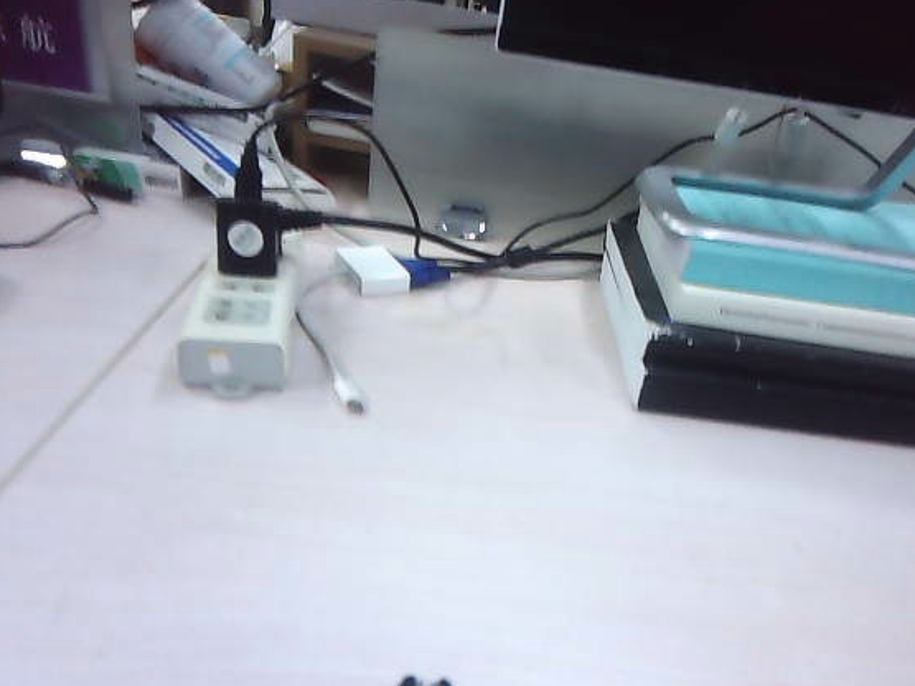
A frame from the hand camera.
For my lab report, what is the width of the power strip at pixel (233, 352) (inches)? Probably around 2.2 in.
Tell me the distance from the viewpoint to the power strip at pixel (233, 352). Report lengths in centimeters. It's roughly 41.1 cm from the lens.
